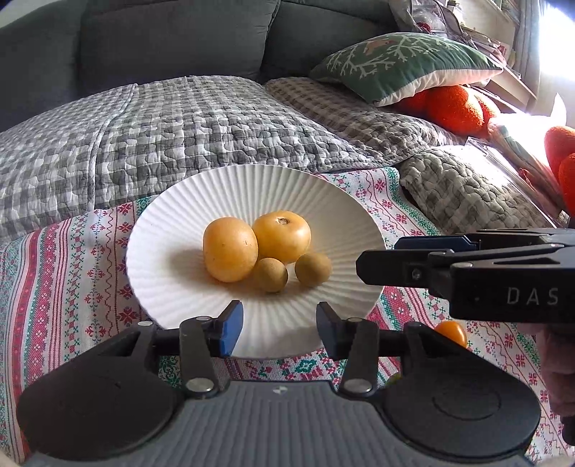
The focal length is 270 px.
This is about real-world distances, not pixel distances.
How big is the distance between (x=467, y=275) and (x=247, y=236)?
0.496 feet

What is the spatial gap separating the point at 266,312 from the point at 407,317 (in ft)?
0.402

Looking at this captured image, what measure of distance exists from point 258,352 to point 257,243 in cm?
9.4

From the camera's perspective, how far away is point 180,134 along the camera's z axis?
0.994ft

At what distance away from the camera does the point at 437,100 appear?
0.430m

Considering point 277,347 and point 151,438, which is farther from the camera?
point 277,347

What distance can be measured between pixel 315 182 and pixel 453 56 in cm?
44.9

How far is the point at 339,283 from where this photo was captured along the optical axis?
20.4cm

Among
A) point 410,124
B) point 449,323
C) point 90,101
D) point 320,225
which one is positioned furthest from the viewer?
point 90,101

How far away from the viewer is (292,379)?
0.553 ft

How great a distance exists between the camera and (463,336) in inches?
6.59

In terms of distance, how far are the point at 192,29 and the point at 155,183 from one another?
0.574 m

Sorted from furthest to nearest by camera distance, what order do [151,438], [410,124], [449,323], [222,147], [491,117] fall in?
[491,117]
[410,124]
[222,147]
[449,323]
[151,438]

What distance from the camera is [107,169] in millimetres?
265

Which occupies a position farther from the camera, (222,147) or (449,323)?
(222,147)

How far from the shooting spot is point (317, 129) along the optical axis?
365 mm

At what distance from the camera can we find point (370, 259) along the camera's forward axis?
13.4cm

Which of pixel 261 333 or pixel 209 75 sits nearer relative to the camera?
pixel 261 333

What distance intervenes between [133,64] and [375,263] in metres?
0.776

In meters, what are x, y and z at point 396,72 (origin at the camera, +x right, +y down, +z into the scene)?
(0.215, -0.318, 0.380)

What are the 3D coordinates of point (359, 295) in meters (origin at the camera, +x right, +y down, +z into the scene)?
(0.057, 0.035, 0.185)

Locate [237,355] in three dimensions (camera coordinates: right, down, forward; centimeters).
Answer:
(-2.3, 6.1, 13.8)

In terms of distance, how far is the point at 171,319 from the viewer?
0.506ft
